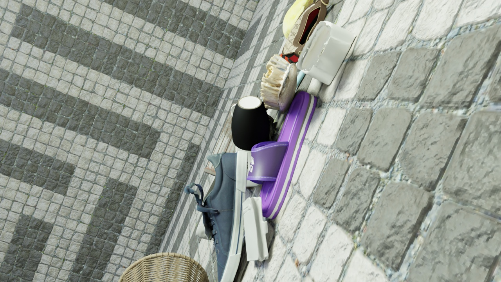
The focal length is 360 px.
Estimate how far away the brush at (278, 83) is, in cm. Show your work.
Opposite edges: (280, 56), (267, 108)
True size parallel to the image plane ≈ 11.5 cm
Size in pixels = √((280 − 267)² + (108 − 56)²) = 54 px
Depth = focal length × true size ÷ size in pixels = 360 × 11.5 ÷ 54 = 76.7 cm
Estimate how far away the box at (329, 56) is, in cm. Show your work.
Opposite edges: (338, 26), (311, 76)
True size parallel to the image plane ≈ 10.6 cm
Size in pixels = √((338 − 311)² + (76 − 26)²) = 57 px
Depth = focal length × true size ÷ size in pixels = 360 × 10.6 ÷ 57 = 66.9 cm
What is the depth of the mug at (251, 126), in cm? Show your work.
Opposite edges: (249, 95), (249, 150)
True size parallel to the image plane ≈ 12.1 cm
Size in pixels = 150 − 95 = 55 px
Depth = focal length × true size ÷ size in pixels = 360 × 12.1 ÷ 55 = 79.2 cm
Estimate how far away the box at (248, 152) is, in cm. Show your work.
Opposite edges: (231, 107), (255, 186)
True size parallel to the image plane ≈ 20.0 cm
Size in pixels = √((255 − 231)² + (186 − 107)²) = 83 px
Depth = focal length × true size ÷ size in pixels = 360 × 20.0 ÷ 83 = 86.7 cm
